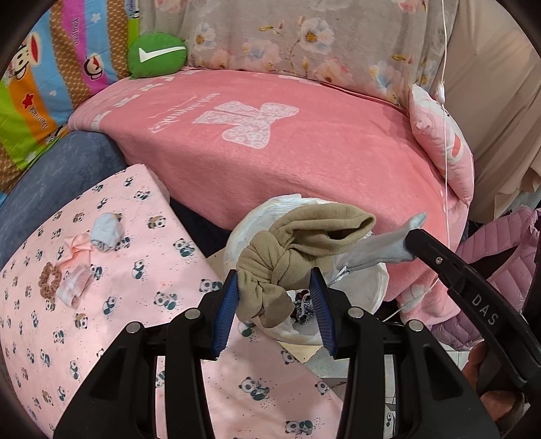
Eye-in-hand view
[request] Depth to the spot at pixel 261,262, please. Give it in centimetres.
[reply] Roughly 11.2 cm
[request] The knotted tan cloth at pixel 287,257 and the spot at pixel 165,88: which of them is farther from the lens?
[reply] The spot at pixel 165,88
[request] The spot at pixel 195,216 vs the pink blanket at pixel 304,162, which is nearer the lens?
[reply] The pink blanket at pixel 304,162
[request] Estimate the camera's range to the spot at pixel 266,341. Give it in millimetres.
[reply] Roughly 230 mm
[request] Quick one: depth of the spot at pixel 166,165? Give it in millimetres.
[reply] Roughly 477 mm
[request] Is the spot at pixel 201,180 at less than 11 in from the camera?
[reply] No
